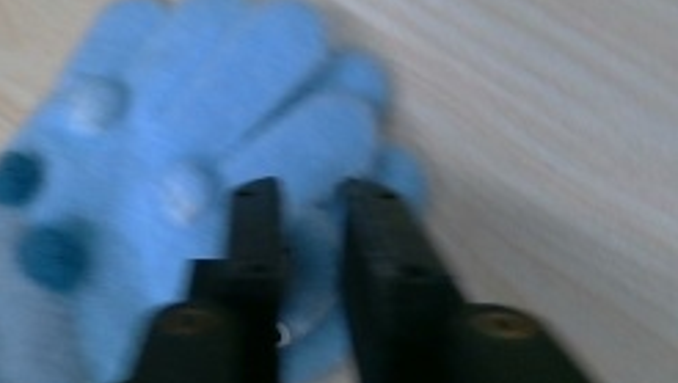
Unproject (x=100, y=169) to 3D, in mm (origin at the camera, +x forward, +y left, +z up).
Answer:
(126, 53, 5)

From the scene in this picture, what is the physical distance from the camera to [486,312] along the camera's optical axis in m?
0.075

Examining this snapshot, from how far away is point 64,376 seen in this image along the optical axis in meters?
0.114

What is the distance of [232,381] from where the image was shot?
62mm

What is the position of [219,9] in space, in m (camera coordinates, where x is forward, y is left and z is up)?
(0.123, 0.025, 0.038)

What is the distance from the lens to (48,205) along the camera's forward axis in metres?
0.130

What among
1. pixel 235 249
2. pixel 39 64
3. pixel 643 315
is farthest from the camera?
pixel 39 64

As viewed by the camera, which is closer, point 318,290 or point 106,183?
point 318,290

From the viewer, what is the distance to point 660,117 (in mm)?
128

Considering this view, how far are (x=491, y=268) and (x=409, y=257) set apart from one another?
5.4 cm

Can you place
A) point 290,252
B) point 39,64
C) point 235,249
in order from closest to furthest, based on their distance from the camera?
1. point 235,249
2. point 290,252
3. point 39,64

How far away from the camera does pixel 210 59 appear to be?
116mm

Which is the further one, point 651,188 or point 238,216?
point 651,188

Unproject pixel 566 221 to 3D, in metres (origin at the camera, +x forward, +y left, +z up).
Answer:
(0.128, -0.045, -0.006)

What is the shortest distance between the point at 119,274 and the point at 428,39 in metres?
0.084

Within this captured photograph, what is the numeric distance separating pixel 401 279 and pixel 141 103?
2.92 inches

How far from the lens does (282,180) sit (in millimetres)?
105

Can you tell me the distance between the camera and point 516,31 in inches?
5.25

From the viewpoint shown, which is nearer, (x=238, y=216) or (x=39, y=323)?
(x=238, y=216)

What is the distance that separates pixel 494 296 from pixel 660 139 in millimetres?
44

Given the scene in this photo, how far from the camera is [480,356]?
0.067m

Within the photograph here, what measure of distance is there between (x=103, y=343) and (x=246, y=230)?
2.02 inches

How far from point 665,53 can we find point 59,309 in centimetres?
13.6
